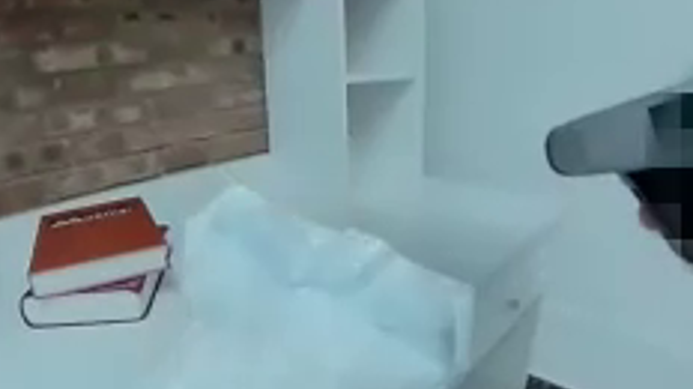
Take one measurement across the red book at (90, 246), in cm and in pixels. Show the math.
True size: about 17.3 cm
Edge pixels: (31, 260), (162, 230)
Size in pixels = sqrt((162 - 31)^2 + (260 - 230)^2) = 134 px
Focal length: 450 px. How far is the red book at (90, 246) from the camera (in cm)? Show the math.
Distance from the camera = focal length * true size / size in pixels = 450 * 17.3 / 134 = 58.1 cm
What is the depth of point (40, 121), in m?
0.753
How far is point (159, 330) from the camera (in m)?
0.505
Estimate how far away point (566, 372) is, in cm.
120.9
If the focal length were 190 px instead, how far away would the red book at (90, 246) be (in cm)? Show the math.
Distance from the camera = focal length * true size / size in pixels = 190 * 17.3 / 134 = 24.5 cm
